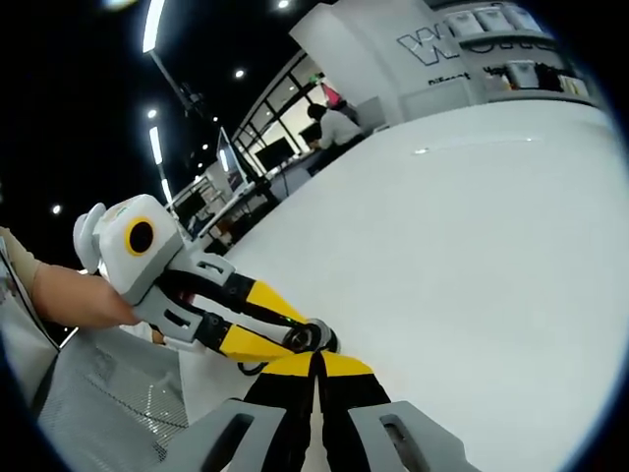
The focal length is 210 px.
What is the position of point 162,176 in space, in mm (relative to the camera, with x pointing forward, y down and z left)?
(3207, -1490, 3166)

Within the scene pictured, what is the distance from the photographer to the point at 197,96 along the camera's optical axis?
0.580 m

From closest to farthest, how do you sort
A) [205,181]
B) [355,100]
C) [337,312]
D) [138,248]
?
[138,248]
[337,312]
[355,100]
[205,181]

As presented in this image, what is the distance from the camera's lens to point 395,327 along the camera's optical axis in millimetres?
126

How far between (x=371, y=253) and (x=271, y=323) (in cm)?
11.9

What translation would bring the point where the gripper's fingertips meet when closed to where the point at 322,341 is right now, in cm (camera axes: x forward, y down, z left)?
(0.4, 0.0, 0.0)

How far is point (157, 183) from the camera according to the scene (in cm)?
329.5

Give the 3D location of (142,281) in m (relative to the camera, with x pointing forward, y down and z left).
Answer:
(0.116, 0.025, 0.133)

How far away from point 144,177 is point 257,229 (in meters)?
4.015

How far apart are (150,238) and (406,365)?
0.194m

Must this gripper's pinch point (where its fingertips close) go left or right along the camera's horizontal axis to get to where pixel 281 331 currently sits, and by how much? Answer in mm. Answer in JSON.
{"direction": "left", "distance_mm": 38}

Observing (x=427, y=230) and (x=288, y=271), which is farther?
(x=288, y=271)

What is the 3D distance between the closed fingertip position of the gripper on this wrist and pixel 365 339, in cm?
3.0

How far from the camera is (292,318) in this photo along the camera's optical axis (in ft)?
0.473

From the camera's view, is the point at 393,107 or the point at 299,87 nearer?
the point at 393,107

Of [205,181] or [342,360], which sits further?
[205,181]

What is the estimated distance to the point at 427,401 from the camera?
7.5cm

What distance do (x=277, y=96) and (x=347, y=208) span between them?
405.0 cm

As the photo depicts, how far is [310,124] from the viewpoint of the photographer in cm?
326.2

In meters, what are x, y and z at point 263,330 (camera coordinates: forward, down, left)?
(0.202, 0.086, 0.056)

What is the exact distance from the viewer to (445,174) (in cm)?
24.5

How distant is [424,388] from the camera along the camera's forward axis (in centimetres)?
8.2

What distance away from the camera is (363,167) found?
50.4cm

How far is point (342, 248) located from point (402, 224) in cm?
7.6

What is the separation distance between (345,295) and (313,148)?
7.610 feet

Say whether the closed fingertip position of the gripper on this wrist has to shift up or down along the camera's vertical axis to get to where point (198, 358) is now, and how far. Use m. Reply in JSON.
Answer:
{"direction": "down", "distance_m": 0.087}

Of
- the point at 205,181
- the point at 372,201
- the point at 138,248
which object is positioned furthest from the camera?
the point at 205,181
